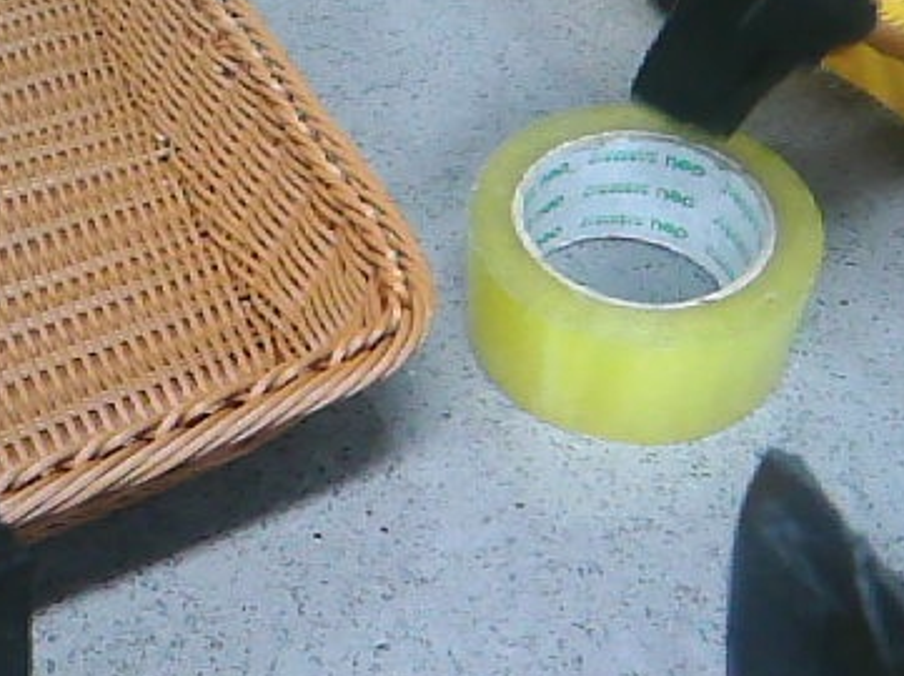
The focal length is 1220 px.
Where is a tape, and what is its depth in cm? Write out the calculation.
Position in the image: (599, 364)
Opposite edges: (471, 226), (794, 325)
Apparent span = √((794 - 471)² + (325 - 226)²) = 338 px
Real span ≈ 10.1 cm
Distance from the camera = focal length × real span / apparent span = 1220 × 10.1 / 338 = 36.5 cm
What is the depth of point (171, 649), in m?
0.339
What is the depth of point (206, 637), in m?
0.341
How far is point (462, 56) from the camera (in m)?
0.520
